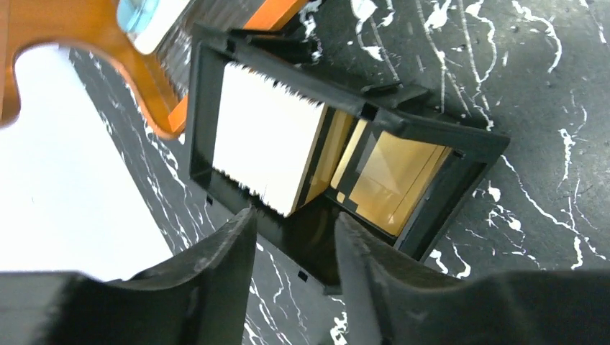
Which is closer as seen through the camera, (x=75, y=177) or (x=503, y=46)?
(x=503, y=46)

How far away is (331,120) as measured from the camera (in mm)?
189

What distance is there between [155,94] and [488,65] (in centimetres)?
29.7

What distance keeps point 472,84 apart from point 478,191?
0.065 m

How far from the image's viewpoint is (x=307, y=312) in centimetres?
32.9

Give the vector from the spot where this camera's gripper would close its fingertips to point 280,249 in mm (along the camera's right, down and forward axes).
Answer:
(-10, 31, 54)

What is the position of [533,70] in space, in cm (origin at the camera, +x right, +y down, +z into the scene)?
(12.1, -5.4, 15.8)

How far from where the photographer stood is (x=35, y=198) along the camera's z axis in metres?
0.418

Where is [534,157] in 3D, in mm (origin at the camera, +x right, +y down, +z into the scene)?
(130, -10, 169)

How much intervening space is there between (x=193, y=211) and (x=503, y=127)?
346 mm

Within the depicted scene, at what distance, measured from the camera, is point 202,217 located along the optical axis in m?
0.392

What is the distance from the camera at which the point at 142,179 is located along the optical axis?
17.98 inches

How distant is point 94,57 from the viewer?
427mm

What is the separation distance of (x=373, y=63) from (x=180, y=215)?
332 mm

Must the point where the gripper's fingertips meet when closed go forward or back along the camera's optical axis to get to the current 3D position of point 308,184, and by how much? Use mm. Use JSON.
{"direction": "forward", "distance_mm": 65}

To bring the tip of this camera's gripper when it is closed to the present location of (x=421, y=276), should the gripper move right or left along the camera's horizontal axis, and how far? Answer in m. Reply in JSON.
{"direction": "right", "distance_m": 0.029}

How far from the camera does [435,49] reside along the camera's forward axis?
18.1 centimetres

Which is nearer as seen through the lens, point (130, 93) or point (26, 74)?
point (130, 93)

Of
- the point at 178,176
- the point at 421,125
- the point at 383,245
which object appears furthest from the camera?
the point at 178,176

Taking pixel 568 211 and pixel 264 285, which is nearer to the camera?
pixel 568 211

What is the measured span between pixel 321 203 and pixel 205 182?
9.1 cm

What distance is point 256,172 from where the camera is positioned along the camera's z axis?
8.71 inches

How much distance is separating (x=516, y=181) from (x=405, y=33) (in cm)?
10.9

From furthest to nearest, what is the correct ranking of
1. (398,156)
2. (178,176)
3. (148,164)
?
(148,164) > (178,176) > (398,156)

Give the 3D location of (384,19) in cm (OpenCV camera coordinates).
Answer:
(5.3, -9.7, 19.2)

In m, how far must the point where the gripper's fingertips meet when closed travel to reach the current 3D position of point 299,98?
0.069

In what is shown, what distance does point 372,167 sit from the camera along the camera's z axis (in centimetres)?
22.6
